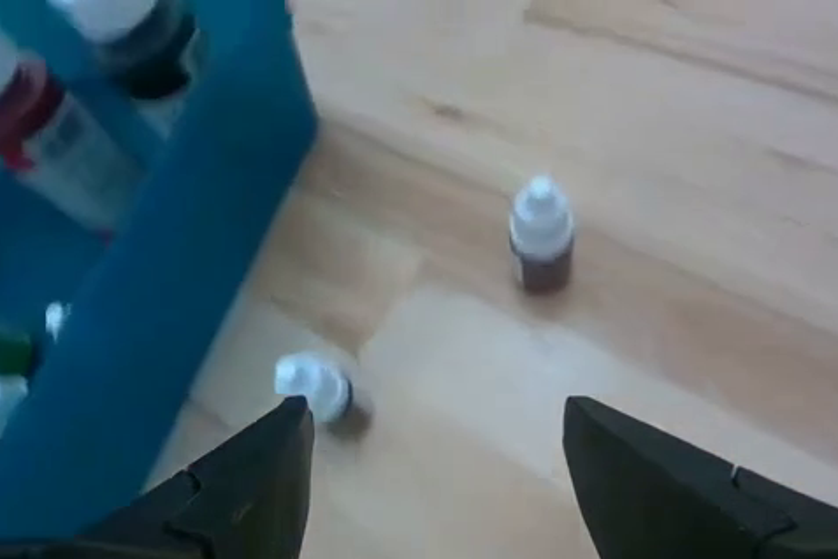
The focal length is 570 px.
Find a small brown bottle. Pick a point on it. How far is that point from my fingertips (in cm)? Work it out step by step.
Where the fingertips would meet: pixel (439, 417), depth: about 10.9 cm
Small brown bottle: pixel (541, 227), depth: about 15.8 cm
Ahead = object depth - fingertip depth = 15.8 - 10.9 = 4.9 cm
Right of the fingertips: about 3.3 cm
Down from the fingertips: about -4.4 cm
Straight-line distance = sqrt(ahead^2 + right^2 + down^2) = sqrt(4.9^2 + 3.3^2 + (-4.4)^2) = 7.4 cm
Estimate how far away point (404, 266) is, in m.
0.21
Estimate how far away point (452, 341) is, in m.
0.19
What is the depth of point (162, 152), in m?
0.16
